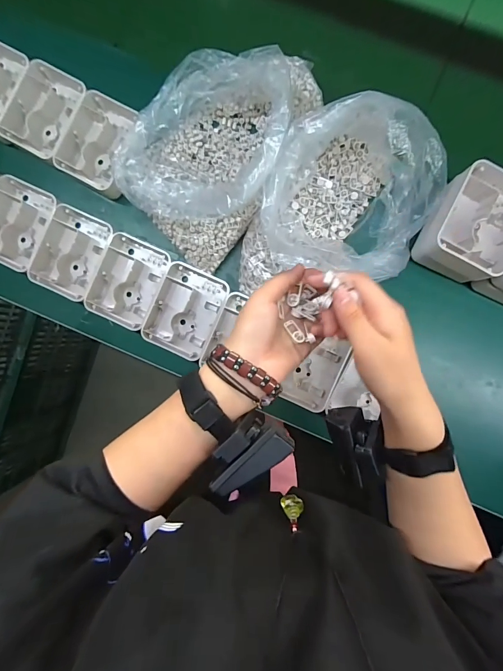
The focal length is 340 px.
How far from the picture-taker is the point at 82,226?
0.537 m

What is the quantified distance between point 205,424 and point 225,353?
5.9cm

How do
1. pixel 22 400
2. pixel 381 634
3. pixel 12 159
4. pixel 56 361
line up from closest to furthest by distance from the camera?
pixel 381 634
pixel 12 159
pixel 22 400
pixel 56 361

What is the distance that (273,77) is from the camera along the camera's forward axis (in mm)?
403

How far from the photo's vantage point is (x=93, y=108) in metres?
0.506

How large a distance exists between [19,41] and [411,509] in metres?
0.853

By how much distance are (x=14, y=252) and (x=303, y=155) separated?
466 millimetres

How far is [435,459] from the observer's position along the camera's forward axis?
0.262 metres

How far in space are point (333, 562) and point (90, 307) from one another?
454mm

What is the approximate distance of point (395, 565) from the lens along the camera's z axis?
24.4 centimetres

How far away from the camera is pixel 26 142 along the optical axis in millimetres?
515

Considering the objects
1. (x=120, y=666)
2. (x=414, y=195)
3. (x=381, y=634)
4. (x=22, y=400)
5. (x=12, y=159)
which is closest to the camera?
(x=120, y=666)

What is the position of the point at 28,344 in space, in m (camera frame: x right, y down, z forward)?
(-0.592, 0.025, 0.893)

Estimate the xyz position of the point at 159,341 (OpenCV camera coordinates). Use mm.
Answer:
(-141, 9, 517)

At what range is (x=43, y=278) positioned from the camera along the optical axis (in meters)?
0.518

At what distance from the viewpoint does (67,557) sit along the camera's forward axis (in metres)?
0.209

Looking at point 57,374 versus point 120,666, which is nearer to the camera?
point 120,666

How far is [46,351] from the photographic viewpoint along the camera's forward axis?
39.63 inches

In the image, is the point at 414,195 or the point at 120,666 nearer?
the point at 120,666

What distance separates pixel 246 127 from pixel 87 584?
57.1cm

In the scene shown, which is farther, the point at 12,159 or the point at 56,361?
the point at 56,361

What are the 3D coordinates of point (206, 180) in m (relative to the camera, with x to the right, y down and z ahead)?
(-0.067, -0.230, 0.499)

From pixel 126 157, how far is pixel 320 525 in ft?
1.645
